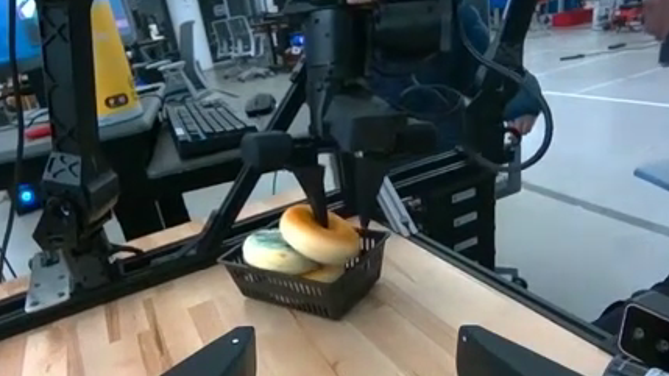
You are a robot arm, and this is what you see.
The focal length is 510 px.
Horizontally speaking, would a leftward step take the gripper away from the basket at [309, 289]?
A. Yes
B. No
B
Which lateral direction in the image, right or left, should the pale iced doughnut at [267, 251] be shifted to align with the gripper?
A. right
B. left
A
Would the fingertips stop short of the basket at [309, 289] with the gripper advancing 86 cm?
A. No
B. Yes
A
